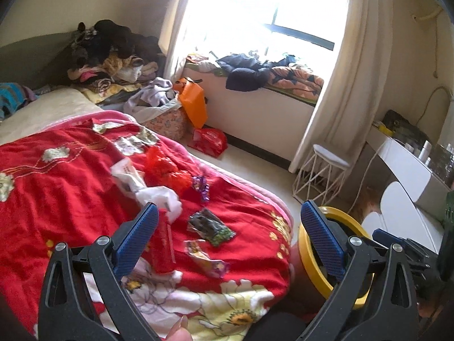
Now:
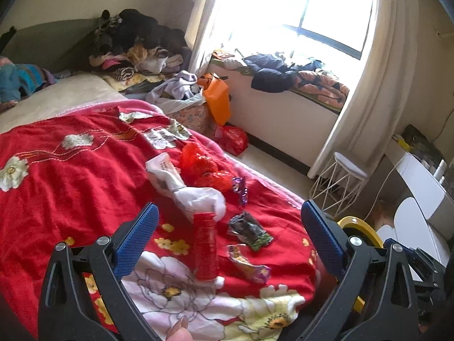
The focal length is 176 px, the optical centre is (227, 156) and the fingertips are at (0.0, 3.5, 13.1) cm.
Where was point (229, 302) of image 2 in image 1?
[187, 296]
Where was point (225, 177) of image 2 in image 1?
[183, 176]
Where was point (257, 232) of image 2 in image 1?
[216, 227]
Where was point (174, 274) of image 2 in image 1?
[135, 269]
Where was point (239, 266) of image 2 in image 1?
[196, 261]
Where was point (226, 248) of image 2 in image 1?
[184, 243]
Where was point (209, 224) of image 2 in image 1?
[160, 220]
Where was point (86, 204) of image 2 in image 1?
[62, 209]
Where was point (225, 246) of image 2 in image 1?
[183, 242]
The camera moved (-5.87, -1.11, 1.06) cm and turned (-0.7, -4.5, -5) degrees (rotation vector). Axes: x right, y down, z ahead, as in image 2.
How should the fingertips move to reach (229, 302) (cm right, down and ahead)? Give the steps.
Match in image 1: (187, 296)
Lens distortion: too large to triangulate
Depth by eye ≈ 17.2 cm
Right of the camera ≈ 0.3 cm
Down from the camera ≈ 19.3 cm
From the fingertips = (right, down, depth) − fingertips = (0.3, 19.3, 17.2) − (0.0, 3.5, 13.1) = (0.3, 15.8, 4.1) cm
Between the fingers? no
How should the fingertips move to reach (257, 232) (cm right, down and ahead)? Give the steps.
Match in image 1: (216, 227)
Lens distortion: too large to triangulate
Depth by eye ≈ 28.0 cm
Right of the camera ≈ 5.2 cm
Down from the camera ≈ 13.1 cm
From the fingertips = (right, down, depth) − fingertips = (5.2, 13.1, 28.0) − (0.0, 3.5, 13.1) = (5.2, 9.6, 14.9) cm
Between the fingers? no
